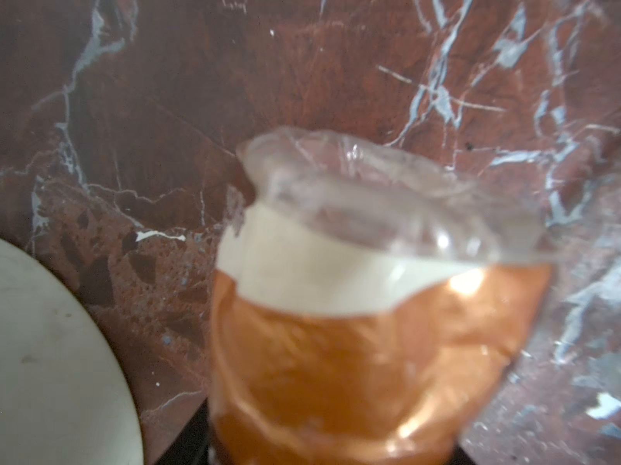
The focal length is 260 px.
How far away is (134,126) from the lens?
11.7cm

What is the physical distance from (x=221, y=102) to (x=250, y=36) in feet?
0.08

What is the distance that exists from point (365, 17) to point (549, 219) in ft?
0.29

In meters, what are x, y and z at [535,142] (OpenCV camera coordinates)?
(0.074, -0.028, 0.084)

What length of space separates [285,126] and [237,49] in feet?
0.11

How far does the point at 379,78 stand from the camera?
9.1cm

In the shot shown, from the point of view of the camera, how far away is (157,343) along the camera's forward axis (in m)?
0.14

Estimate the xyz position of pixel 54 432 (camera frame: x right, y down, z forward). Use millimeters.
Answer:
(-106, 78, 111)

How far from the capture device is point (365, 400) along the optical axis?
81 millimetres

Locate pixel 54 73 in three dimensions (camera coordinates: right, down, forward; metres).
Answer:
(-0.117, -0.068, 0.121)

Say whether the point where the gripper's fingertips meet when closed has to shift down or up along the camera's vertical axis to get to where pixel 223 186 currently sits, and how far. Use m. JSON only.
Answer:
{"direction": "up", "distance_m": 0.069}

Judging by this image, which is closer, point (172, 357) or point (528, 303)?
point (528, 303)

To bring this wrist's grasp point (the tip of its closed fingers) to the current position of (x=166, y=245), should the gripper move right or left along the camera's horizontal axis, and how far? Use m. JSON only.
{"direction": "left", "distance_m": 0.068}

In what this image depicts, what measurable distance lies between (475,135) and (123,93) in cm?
14.3

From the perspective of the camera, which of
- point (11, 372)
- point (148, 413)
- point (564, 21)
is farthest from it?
point (148, 413)

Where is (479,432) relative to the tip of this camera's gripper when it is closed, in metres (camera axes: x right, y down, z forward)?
(0.068, 0.026, 0.011)

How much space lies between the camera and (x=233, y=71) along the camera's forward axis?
10.2 centimetres

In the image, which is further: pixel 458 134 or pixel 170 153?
pixel 170 153

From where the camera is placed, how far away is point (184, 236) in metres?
0.12

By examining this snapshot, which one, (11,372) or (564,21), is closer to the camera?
(564,21)

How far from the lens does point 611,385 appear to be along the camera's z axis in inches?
3.60

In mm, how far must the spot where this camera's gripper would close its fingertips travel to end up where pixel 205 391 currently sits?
73

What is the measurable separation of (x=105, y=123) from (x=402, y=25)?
0.13 metres

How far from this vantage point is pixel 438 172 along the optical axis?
9.2 cm

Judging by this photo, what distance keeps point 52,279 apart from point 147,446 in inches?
4.00

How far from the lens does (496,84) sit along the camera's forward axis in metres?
0.08

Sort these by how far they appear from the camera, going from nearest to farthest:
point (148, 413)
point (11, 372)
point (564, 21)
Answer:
point (564, 21)
point (11, 372)
point (148, 413)
